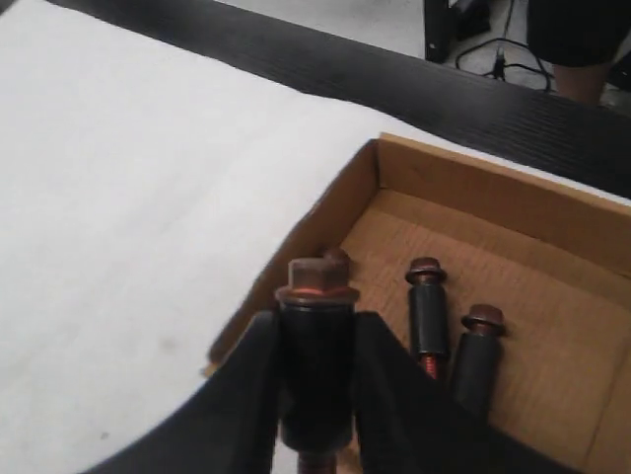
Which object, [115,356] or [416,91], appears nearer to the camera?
[115,356]

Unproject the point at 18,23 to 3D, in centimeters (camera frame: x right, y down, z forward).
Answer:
(-27.2, -17.4, 44.2)

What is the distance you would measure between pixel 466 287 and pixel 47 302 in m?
0.225

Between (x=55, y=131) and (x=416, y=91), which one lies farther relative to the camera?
(x=55, y=131)

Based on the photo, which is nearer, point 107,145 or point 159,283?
point 159,283

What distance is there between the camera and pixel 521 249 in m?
0.231

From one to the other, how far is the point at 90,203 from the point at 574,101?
0.297 metres

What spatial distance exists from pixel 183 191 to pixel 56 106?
0.149 metres

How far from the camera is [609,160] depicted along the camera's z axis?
10.02 inches

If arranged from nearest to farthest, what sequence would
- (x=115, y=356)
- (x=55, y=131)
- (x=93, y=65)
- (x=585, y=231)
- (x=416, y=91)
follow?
(x=585, y=231), (x=115, y=356), (x=416, y=91), (x=55, y=131), (x=93, y=65)

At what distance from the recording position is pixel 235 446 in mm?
65

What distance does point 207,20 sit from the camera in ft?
1.282

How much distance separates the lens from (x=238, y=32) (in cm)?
37.5

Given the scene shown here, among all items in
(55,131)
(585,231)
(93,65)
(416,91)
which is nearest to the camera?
(585,231)

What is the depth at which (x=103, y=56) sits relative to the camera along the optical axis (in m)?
0.387

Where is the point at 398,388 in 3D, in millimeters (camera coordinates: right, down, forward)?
(14, 30, 82)

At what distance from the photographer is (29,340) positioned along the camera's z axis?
10.24 inches

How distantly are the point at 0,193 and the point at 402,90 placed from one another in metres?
0.274

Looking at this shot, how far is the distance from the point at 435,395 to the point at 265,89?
0.922 feet

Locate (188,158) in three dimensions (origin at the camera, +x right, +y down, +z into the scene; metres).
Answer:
(-0.082, -0.036, 0.310)

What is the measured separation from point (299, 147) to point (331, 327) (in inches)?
8.03

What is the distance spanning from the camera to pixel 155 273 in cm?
26.8

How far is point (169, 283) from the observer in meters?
0.262
